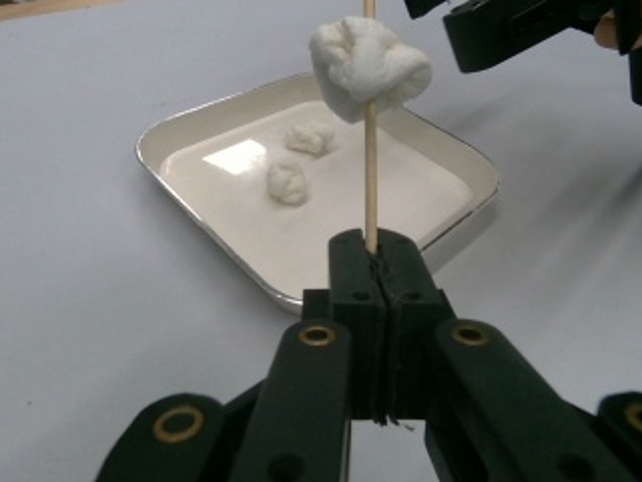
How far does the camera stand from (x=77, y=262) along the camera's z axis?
188mm

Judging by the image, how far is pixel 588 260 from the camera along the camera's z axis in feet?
0.72

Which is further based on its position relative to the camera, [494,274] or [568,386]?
[494,274]

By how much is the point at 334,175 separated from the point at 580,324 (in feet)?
0.46

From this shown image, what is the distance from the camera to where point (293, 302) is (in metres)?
0.17

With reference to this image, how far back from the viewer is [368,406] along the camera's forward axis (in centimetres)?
8.0

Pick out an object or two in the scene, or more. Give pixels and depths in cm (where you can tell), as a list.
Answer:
- white marshmallow [370,61]: 10.8 cm
- thin wooden skewer [372,171]

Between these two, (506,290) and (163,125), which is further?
(163,125)

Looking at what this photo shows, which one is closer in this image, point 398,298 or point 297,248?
point 398,298

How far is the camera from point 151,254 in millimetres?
194

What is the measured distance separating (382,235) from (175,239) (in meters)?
0.12

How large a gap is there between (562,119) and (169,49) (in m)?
0.30

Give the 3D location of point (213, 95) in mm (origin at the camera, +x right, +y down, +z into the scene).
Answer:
(-72, -98, 293)

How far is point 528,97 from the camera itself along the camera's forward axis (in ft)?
1.11

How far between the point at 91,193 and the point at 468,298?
0.19m

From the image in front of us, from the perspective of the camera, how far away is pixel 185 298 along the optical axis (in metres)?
0.18

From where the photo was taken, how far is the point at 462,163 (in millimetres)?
249

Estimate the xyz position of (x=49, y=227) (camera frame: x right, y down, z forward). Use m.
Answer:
(-0.125, -0.006, 0.199)
